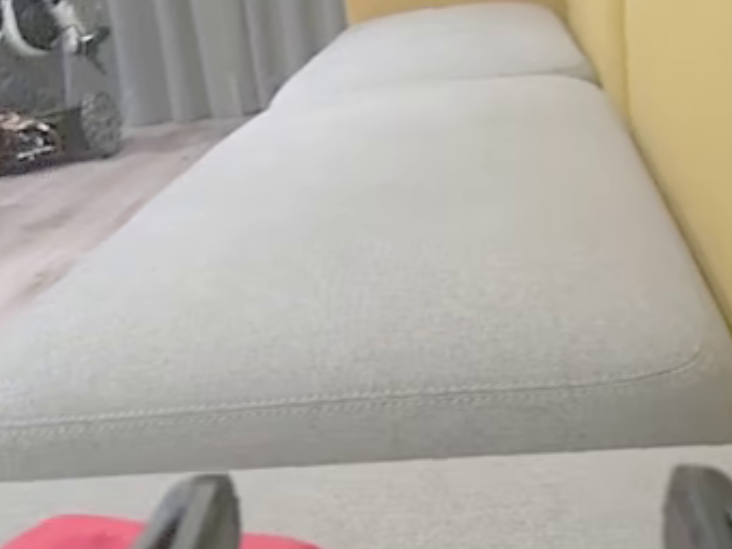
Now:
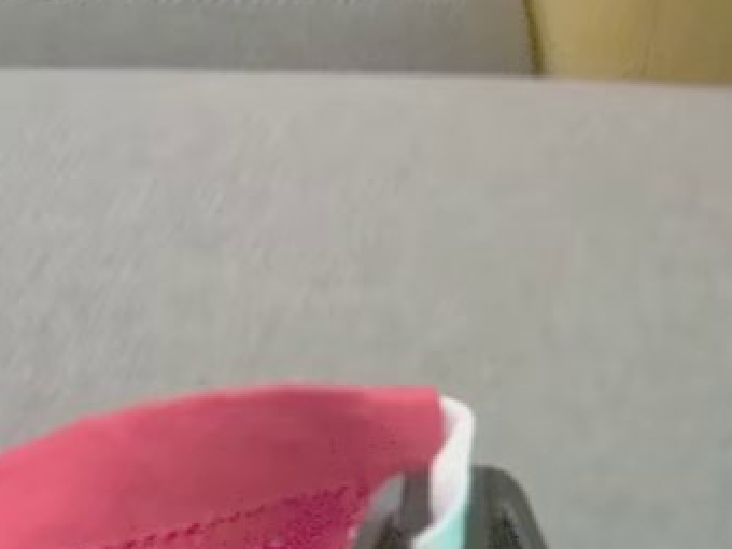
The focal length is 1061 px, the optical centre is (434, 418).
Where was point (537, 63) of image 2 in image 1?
out of view
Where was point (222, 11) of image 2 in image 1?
[521, 405]
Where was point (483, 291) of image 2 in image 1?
out of view
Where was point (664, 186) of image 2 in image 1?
out of view
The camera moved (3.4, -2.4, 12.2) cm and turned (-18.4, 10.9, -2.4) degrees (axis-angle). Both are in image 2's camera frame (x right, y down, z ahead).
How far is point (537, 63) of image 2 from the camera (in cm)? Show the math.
Match in image 1: out of view, so can't triangulate
Depth by eye ≈ 56.9 cm
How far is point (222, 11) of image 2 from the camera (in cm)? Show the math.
Match in image 1: (521, 405)
Lens distortion: small
With the camera's turn undone = (521, 405) rotated by (18.4, -10.9, 2.4) degrees = (324, 49)
Shift in x = 324 - 222 = 102 px
Pixels from centre = 324 - 434 = -110 px
Depth = (focal length × move right - pixels from centre × move ahead) / shift = (1061 × 3.4 - (-110) × 12.2) / 102 = (3607.4 - (-1342)) / 102 = 4949.4 / 102 = 48.5 cm
